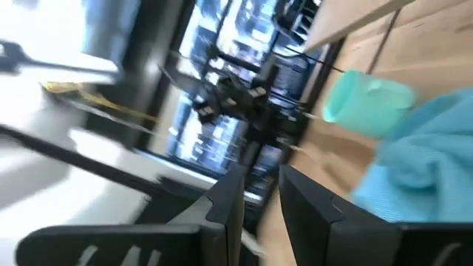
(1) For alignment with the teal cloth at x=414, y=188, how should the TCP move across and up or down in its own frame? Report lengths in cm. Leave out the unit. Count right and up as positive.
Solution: [16.0, -7.7]
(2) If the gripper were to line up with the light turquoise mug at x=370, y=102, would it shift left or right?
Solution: right
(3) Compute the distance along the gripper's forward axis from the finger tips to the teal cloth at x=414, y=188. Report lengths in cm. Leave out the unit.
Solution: 10.4
